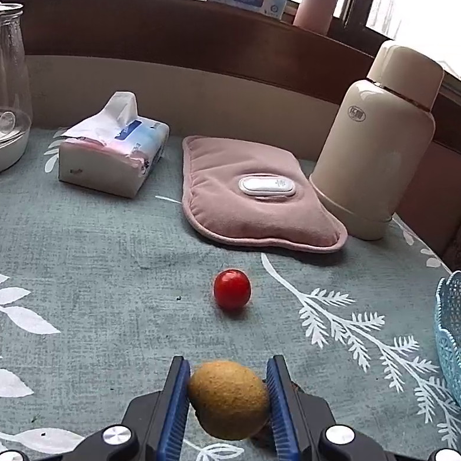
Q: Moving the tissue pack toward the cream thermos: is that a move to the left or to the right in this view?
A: right
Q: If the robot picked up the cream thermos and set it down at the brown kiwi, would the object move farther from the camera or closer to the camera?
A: closer
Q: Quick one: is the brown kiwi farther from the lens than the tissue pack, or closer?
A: closer
